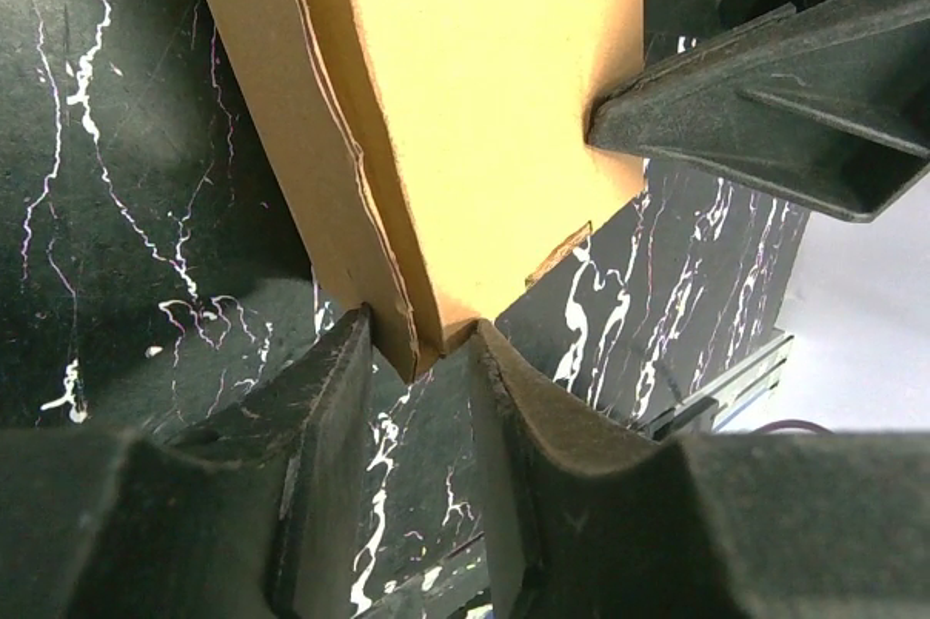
Operator: what is distance of the box @ (x=425, y=33) to the camera
A rough figure will do. Use a full sentence.
Robot: The range from the camera to the box @ (x=425, y=33) is 0.11 m.
